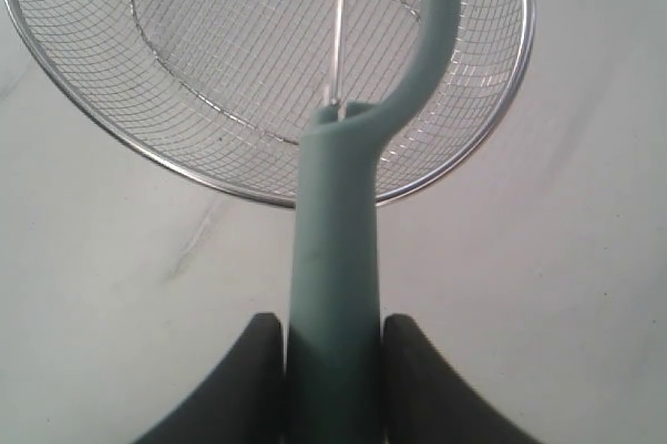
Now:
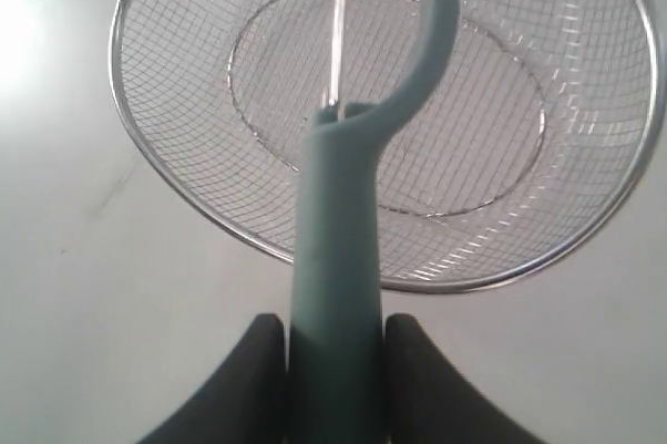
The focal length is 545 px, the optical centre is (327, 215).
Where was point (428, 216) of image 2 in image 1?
hidden
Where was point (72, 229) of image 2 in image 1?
out of view
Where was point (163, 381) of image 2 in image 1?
[38, 295]
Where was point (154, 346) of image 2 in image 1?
[30, 259]
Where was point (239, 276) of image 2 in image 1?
[128, 194]
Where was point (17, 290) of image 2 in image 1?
out of view
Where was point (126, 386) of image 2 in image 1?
out of view
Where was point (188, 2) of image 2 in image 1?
out of view
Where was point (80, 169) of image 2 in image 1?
out of view
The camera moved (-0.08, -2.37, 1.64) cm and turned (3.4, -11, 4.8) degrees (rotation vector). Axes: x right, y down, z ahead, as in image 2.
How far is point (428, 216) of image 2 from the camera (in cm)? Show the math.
Same point in image 1: hidden, so can't triangulate
Estimated depth ≈ 30.1 cm
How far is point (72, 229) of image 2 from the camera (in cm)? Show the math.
Same point in image 1: out of view, so can't triangulate
Estimated depth ≈ 41.4 cm
